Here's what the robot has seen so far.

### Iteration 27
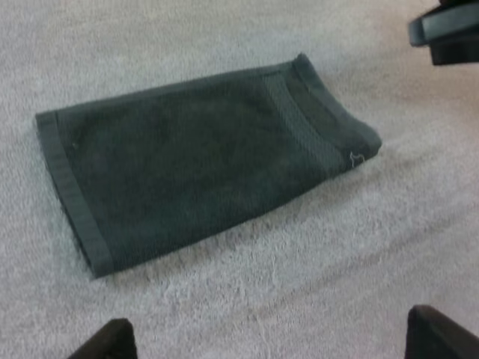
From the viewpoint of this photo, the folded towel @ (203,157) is 32.8 cm away.

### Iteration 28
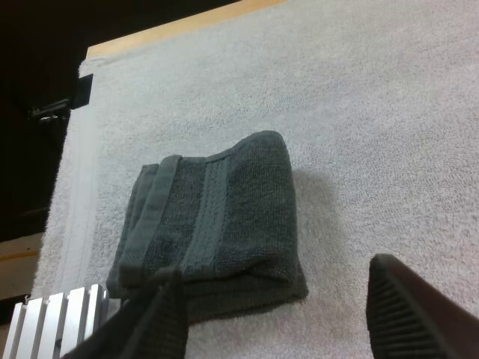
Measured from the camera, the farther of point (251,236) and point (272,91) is point (272,91).
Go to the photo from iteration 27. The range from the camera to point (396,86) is 43.2 cm.
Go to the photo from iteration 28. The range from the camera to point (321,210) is 34.0 cm.
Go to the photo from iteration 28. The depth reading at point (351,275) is 29.7 cm.
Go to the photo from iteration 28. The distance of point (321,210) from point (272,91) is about 17.4 cm.
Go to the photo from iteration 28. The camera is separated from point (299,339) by 27.9 cm.
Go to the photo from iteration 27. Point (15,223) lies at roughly 27.7 cm from the camera.
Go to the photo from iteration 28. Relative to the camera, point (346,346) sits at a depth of 26.9 cm.
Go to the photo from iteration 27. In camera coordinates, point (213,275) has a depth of 30.2 cm.
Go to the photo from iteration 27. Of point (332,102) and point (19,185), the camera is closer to point (19,185).
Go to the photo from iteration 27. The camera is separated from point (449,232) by 37.3 cm.
